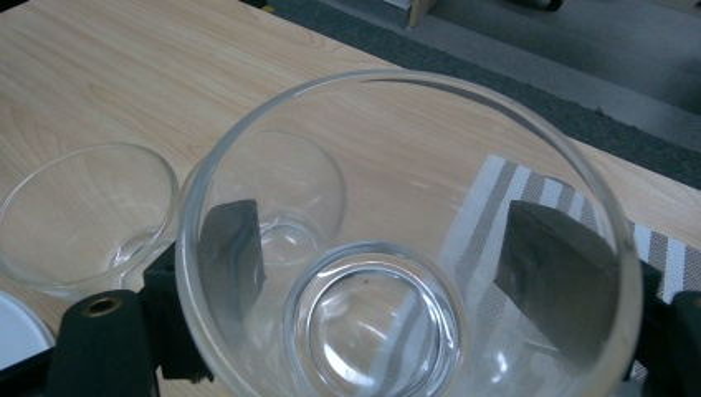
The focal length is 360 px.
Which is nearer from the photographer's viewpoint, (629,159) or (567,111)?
(629,159)

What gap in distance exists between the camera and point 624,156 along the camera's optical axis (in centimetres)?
110.8

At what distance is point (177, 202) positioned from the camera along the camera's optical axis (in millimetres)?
158

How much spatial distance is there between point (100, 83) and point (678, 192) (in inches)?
19.43

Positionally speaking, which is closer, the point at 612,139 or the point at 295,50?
the point at 295,50

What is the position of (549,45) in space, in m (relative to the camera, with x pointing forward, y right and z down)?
(1.413, 0.794, -0.604)

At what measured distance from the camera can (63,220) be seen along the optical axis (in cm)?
17.6

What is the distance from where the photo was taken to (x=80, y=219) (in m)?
0.185

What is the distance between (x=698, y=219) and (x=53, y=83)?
538mm

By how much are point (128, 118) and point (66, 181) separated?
14.3cm

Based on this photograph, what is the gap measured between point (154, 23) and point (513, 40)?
1426 millimetres

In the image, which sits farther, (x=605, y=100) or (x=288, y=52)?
(x=605, y=100)

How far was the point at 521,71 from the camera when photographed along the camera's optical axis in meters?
1.309

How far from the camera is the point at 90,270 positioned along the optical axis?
0.189 m

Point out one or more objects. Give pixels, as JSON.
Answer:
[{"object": "clear glass", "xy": [397, 248]}]

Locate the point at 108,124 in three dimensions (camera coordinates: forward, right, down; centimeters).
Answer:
(29.1, -19.7, -6.0)

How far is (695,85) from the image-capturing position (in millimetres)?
1321

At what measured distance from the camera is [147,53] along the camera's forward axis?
0.343 metres
